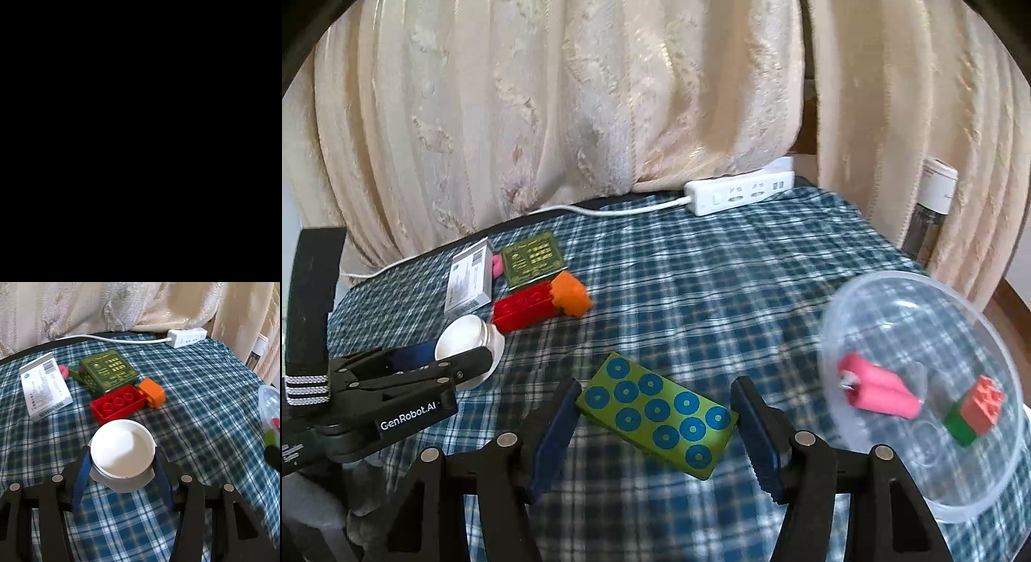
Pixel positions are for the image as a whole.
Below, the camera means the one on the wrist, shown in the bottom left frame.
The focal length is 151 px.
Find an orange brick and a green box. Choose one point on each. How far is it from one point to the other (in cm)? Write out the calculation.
Orange brick: at (152, 392), depth ≈ 18.9 cm
Green box: at (108, 371), depth ≈ 20.4 cm
Offset across the image ≈ 6.6 cm
Depth offset = 20.4 − 18.9 = 1.5 cm
Distance = √(offset across the image² + depth offset²) = √(6.6² + 1.5²) = 6.8 cm
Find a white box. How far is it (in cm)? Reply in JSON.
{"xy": [45, 387], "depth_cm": 18.9}
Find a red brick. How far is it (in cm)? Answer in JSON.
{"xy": [118, 403], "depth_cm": 19.4}
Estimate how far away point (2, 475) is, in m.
0.129
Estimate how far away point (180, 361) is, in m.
0.305
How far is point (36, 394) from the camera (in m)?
0.183
